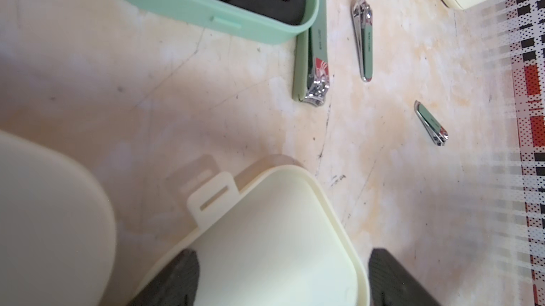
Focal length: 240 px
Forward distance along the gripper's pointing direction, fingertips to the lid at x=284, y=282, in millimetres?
14 millimetres
